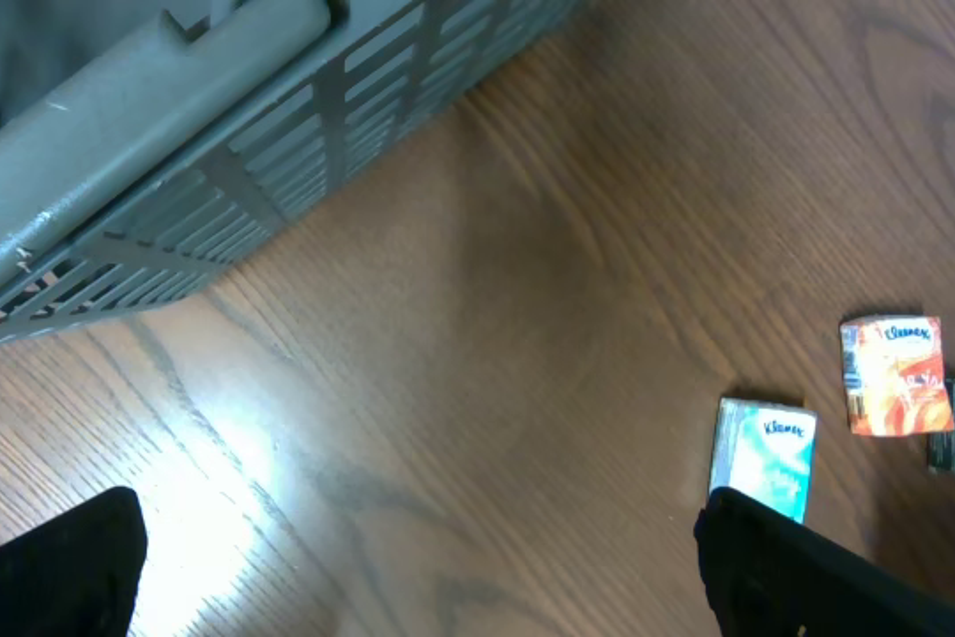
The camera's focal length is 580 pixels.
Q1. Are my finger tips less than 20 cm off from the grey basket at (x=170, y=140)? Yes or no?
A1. Yes

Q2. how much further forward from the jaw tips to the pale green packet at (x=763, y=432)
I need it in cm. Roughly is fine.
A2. 21 cm in the pointing direction.

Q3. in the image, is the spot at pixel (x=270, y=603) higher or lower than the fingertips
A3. The spot at pixel (x=270, y=603) is lower in the image.

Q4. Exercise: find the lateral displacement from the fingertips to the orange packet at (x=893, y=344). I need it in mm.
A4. 299 mm right or so.

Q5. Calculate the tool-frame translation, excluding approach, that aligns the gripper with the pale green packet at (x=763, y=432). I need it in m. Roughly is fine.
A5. The gripper should go 0.21 m right and 0.14 m down.

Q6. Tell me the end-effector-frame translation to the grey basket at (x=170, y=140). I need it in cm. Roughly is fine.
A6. The TCP reaches the grey basket at (x=170, y=140) after a tool-frame translation of 5 cm left, 5 cm up and 5 cm forward.

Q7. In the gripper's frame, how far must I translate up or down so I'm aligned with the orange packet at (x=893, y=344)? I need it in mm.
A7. The TCP, moving up or down in the end effector's frame to center on the orange packet at (x=893, y=344), needs to go 97 mm down.

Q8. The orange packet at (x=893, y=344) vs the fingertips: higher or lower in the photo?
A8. In the photo, the orange packet at (x=893, y=344) appears higher than the fingertips.

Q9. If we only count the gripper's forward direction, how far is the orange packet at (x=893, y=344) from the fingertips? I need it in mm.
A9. 242 mm or so.

